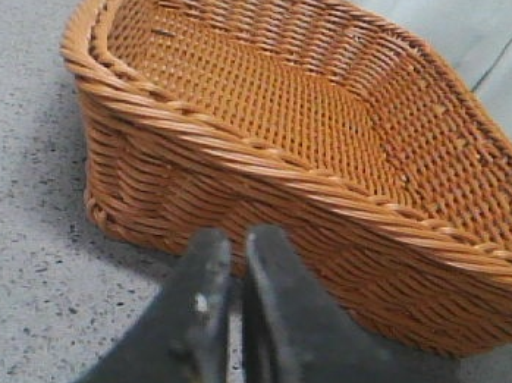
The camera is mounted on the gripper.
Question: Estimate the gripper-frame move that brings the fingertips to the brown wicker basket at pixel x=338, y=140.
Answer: Right: 6.8 cm / down: 10.4 cm / forward: 31.6 cm

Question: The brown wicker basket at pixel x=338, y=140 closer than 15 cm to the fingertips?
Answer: Nope

